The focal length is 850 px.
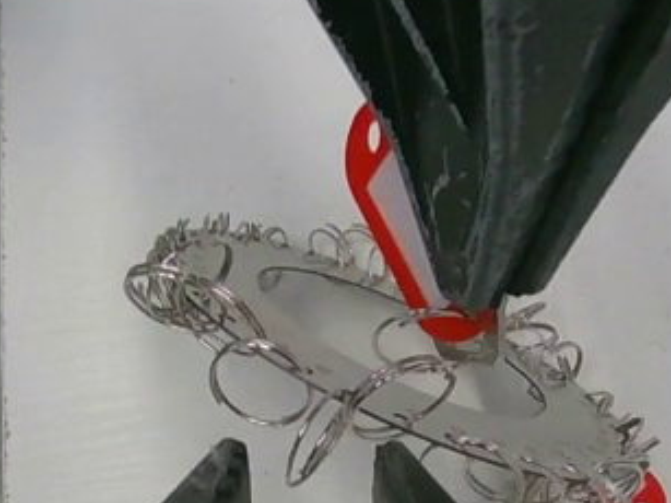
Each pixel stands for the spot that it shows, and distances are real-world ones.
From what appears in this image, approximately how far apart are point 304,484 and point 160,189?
4.80 inches

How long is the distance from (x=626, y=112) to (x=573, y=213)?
0.060 feet

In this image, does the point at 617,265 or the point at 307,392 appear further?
the point at 617,265

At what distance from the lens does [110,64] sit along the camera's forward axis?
0.34 metres

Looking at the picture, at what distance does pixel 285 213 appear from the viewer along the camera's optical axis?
1.039ft

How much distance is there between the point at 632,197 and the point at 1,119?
245 millimetres

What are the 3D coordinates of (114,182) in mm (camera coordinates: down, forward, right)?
(-25, 314, -81)

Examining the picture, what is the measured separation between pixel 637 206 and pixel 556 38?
0.893 feet

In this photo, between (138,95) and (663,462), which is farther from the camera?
(138,95)

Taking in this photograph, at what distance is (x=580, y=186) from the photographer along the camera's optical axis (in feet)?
0.36

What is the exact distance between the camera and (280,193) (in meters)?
0.32

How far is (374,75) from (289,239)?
186mm

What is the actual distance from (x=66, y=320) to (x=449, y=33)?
210 mm

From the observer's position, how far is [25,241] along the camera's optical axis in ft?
0.97

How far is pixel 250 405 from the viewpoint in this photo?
0.27 meters

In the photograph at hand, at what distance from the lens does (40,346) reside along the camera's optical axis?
27.6 cm

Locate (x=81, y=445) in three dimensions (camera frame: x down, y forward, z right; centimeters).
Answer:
(6.1, 26.0, -8.0)

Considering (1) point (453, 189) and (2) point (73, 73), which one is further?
(2) point (73, 73)

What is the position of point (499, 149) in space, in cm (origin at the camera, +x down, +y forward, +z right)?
(-1.1, 10.0, 1.9)

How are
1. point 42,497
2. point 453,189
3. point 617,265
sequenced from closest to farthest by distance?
point 453,189 → point 42,497 → point 617,265

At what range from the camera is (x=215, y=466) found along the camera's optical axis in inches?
4.83

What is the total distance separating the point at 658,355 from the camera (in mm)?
306

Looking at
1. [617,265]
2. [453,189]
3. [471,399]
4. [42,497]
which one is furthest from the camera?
[617,265]
